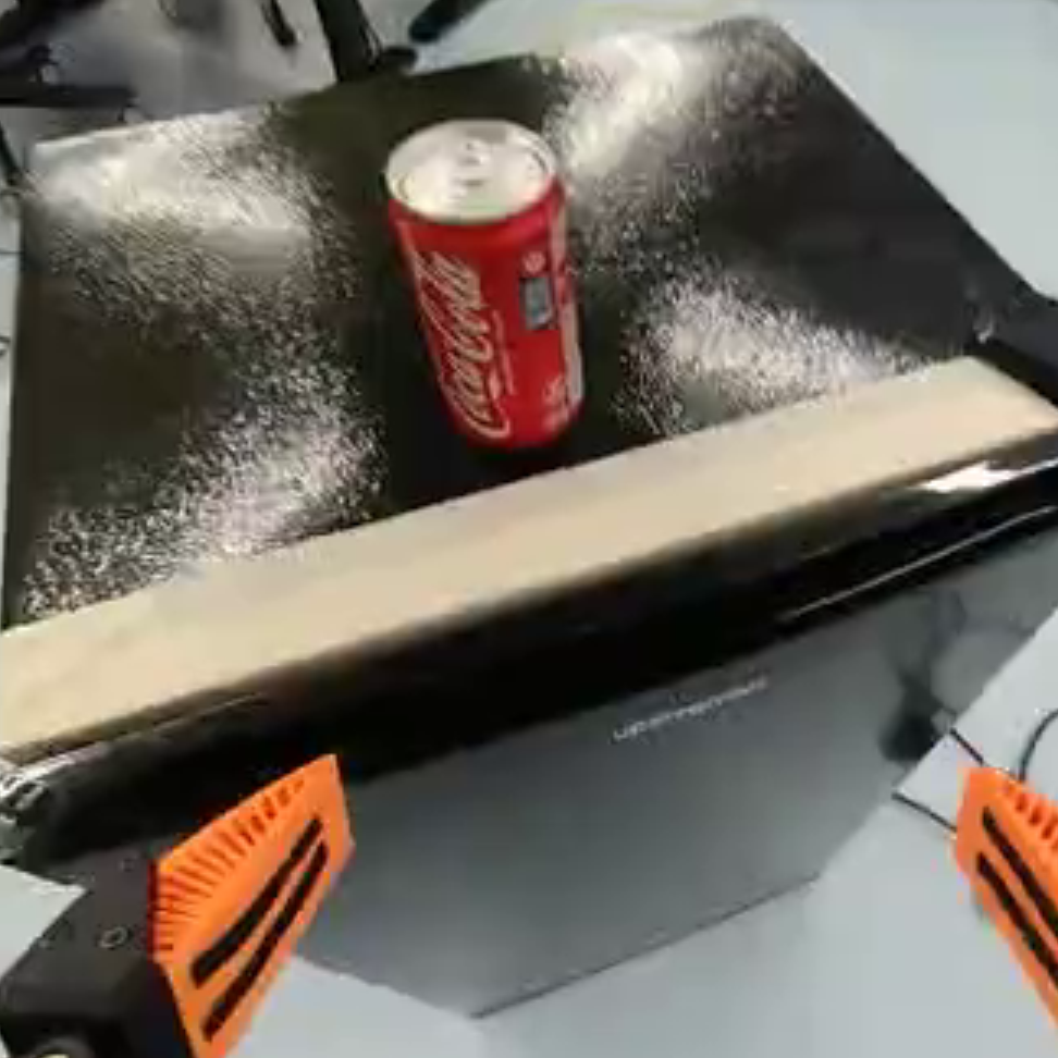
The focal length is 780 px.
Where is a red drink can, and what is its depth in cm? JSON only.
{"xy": [497, 308], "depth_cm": 26.7}
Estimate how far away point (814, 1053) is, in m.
0.922
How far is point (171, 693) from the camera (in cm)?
27.8
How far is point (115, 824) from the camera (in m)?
0.270
